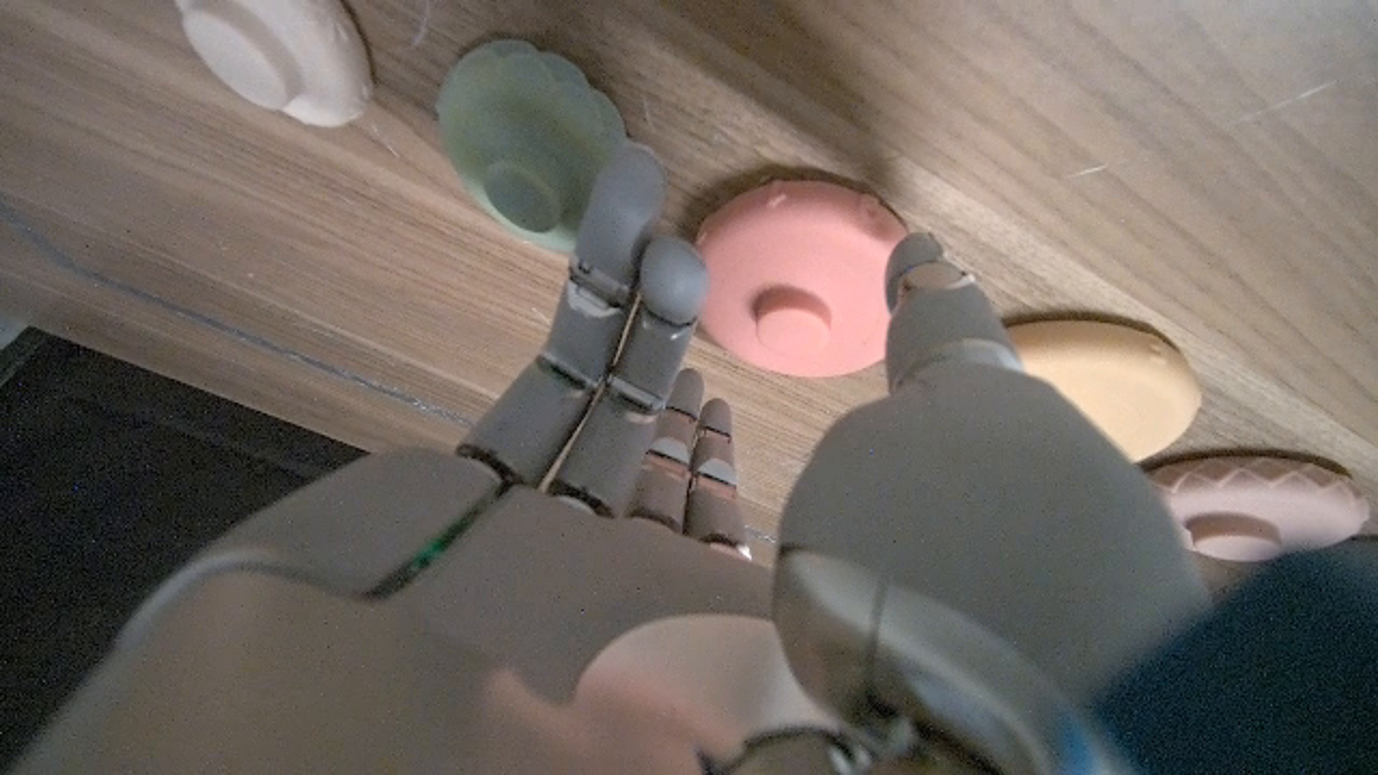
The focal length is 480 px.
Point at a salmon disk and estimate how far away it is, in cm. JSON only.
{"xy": [799, 268], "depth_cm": 15.7}
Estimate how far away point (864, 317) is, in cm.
16.6
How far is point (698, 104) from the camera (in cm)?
14.0
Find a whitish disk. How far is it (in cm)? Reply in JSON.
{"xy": [270, 48], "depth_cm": 13.3}
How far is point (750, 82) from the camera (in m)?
0.132
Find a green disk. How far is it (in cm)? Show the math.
Pixel: (530, 134)
Edges: (486, 208), (558, 56)
Size in the image = √((558 - 486)² + (208 - 56)²) = 168 px
True size ≈ 4.8 cm
Depth = focal length × true size / size in the image = 480 × 4.8 / 168 = 13.7 cm
